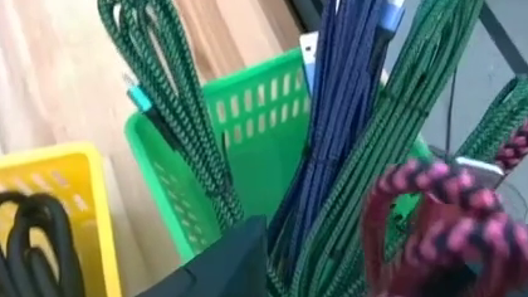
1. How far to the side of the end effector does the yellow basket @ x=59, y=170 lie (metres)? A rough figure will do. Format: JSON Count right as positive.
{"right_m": -0.11}
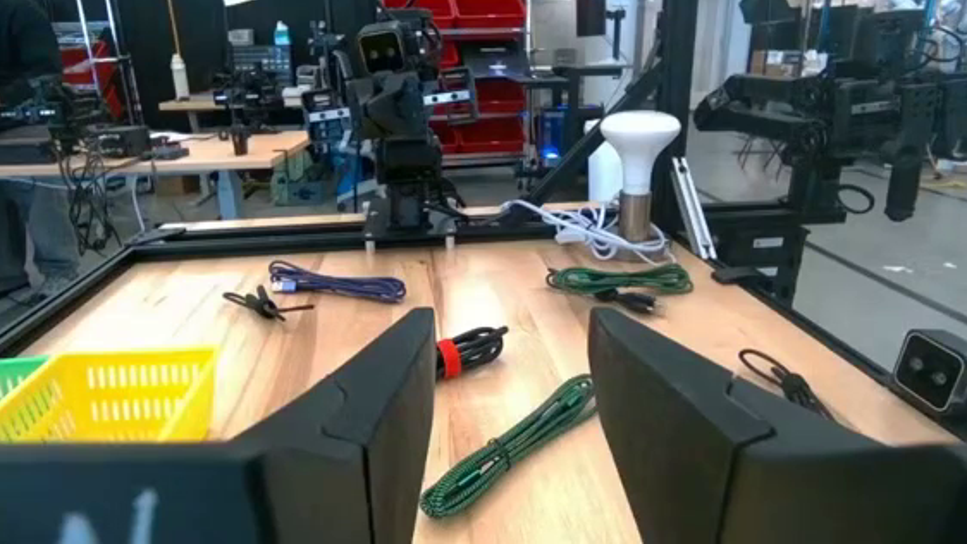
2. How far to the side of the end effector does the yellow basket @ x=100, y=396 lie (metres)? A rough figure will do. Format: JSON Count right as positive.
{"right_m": -0.27}
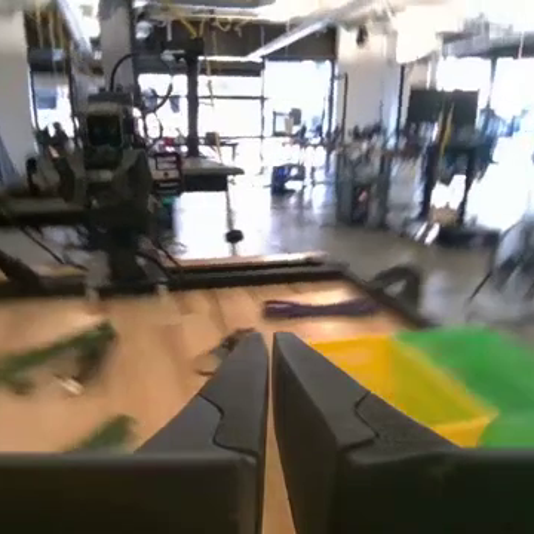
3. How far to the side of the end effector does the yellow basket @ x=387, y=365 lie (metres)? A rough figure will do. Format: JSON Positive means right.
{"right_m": 0.14}
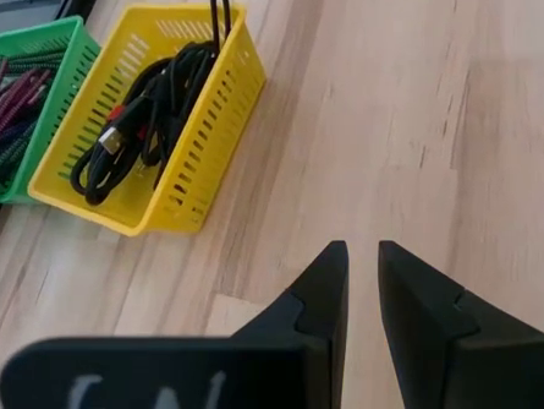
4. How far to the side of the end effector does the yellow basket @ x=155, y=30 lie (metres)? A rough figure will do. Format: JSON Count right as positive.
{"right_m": -0.14}
